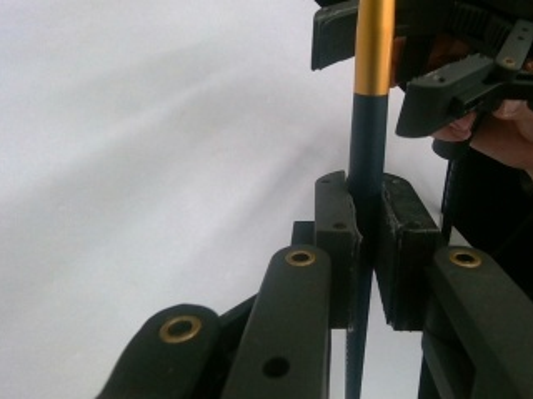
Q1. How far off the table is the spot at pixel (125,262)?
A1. 0.0 centimetres

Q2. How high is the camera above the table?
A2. 17.4 centimetres

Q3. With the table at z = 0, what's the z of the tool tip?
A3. 10.9 centimetres

